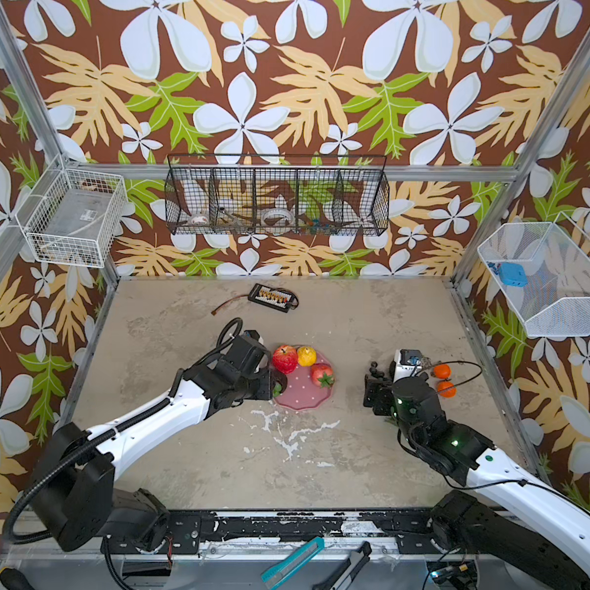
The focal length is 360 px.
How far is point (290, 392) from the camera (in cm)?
94.6
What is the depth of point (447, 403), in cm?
94.4
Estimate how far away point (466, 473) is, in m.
0.55
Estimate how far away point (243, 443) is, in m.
0.88
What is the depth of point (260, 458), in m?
0.86
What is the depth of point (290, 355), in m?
0.94
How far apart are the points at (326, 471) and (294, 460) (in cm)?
7.8
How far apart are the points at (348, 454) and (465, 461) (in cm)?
36.2
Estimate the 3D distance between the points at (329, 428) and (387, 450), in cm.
14.3
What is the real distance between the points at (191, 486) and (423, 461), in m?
0.51
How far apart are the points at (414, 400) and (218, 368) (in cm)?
34.1
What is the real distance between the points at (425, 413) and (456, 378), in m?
0.48
